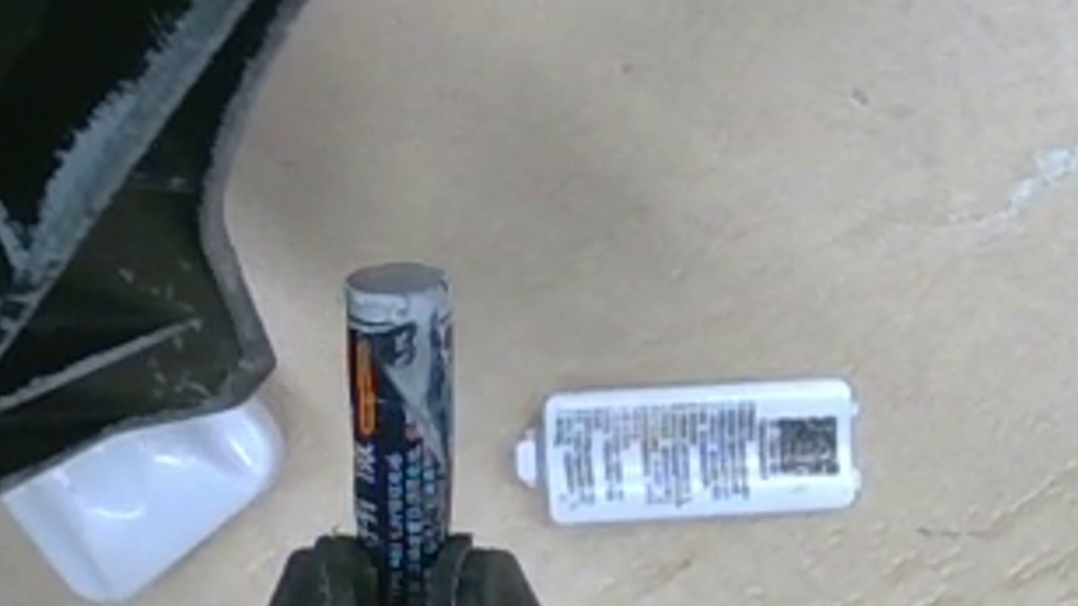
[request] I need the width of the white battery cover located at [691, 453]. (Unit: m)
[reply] Approx. 0.024 meters
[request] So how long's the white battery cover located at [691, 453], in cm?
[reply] Approx. 6.2 centimeters
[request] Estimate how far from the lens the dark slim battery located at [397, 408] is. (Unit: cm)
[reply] Approx. 13.6 centimeters
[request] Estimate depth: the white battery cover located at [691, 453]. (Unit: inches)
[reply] Approx. 10.9 inches
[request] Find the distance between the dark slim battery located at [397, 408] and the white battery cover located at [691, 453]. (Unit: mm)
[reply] Approx. 150 millimeters
